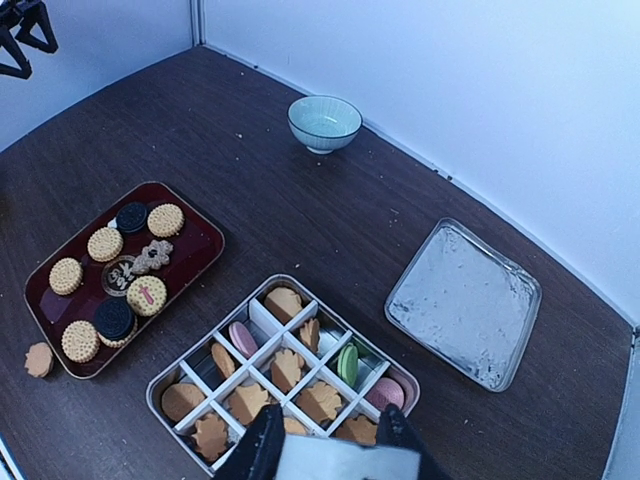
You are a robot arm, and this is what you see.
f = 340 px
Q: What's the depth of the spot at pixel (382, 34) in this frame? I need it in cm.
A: The spot at pixel (382, 34) sits about 47.2 cm away.
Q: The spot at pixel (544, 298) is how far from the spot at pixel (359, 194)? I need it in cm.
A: Roughly 31.7 cm.
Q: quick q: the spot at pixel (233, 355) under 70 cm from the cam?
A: Yes.
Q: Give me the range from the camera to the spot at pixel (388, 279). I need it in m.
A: 0.406 m from the camera.
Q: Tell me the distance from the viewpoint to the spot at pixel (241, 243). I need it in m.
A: The spot at pixel (241, 243) sits about 0.406 m away.
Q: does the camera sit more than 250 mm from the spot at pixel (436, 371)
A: Yes.
